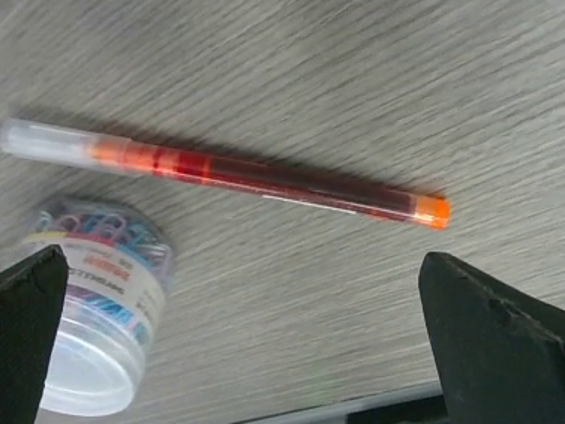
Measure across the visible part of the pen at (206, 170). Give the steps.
True span ≈ 14.2 cm
Edges: (2, 135), (448, 212)
Span in the image = √((448 - 2)² + (212 - 135)²) = 453 px
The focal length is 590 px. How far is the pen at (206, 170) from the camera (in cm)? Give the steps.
Depth = focal length × true span / span in the image = 590 × 14.2 / 453 = 18.5 cm
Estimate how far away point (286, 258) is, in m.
0.219
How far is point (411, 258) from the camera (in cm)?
20.9
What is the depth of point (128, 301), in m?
0.190
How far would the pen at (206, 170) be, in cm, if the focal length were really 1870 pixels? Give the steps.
Depth = focal length × true span / span in the image = 1870 × 14.2 / 453 = 58.6 cm
